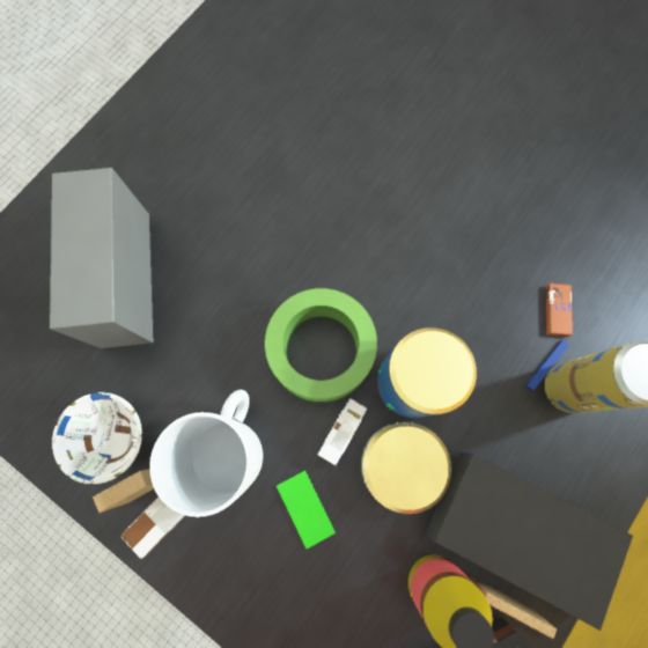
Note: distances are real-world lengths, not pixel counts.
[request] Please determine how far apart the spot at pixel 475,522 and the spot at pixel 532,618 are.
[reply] 90 mm.
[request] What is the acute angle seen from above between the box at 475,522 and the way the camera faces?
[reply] 63 deg.
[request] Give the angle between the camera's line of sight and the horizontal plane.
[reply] 77 deg.
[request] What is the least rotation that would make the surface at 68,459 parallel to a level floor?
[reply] 66 deg.
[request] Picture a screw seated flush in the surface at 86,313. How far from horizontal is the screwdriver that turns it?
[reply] 90 deg.
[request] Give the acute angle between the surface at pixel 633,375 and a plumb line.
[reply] 90 deg.
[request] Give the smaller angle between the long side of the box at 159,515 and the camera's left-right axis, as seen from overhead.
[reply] 47 deg.
